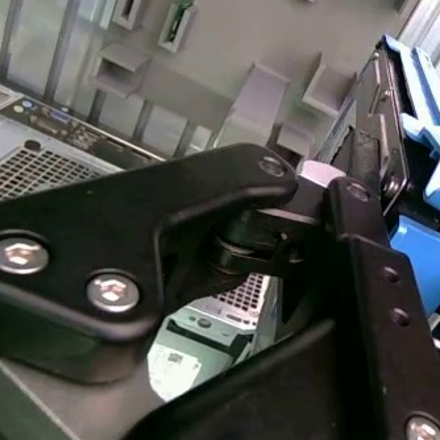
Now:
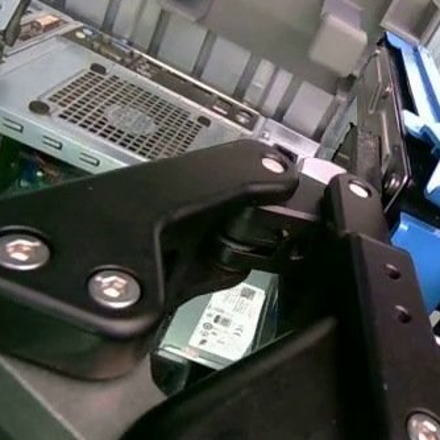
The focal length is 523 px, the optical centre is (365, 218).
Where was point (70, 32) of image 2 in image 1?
[8, 106]
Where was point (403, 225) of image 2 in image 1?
moved
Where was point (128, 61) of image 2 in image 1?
[65, 133]
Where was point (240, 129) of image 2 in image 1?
hidden
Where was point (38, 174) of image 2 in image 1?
out of view
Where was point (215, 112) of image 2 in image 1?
hidden
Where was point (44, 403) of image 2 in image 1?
on the gripper
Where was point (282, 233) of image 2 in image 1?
on the gripper
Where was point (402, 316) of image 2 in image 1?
on the gripper
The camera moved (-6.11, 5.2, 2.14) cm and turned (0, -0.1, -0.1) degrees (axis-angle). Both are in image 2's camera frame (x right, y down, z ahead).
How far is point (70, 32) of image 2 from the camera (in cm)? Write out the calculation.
Match in image 1: (8, 106)
Lens distortion: too large to triangulate
Estimated depth ≈ 39.7 cm
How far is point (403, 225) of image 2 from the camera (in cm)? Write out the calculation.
Match in image 1: it moved, so can't triangulate
Estimated depth ≈ 12.1 cm
